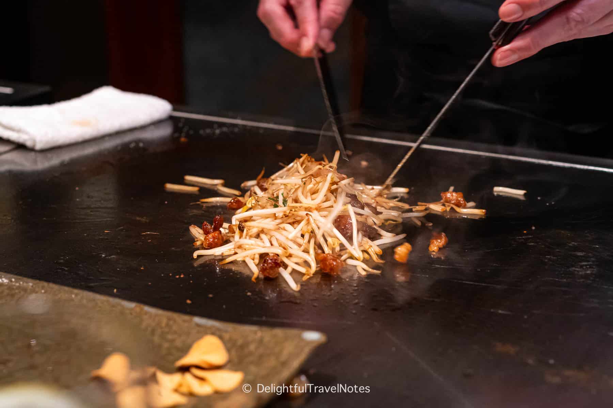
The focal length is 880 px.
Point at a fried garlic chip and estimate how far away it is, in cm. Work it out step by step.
Pixel: (205, 353)
Edges: (174, 362), (225, 348)
Span in the image = √((225 − 174)² + (362 − 348)²) = 53 px
True span ≈ 2.9 cm
Depth = focal length × true span ÷ span in the image = 880 × 2.9 ÷ 53 = 48.2 cm
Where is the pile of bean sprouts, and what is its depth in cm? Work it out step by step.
Pixel: (313, 218)
Edges: (190, 230), (482, 210)
Span in the image = √((482 − 190)² + (230 − 210)²) = 293 px
True span ≈ 21.1 cm
Depth = focal length × true span ÷ span in the image = 880 × 21.1 ÷ 293 = 63.4 cm
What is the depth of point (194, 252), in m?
0.611
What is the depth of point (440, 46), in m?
0.854
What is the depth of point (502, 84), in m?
0.858
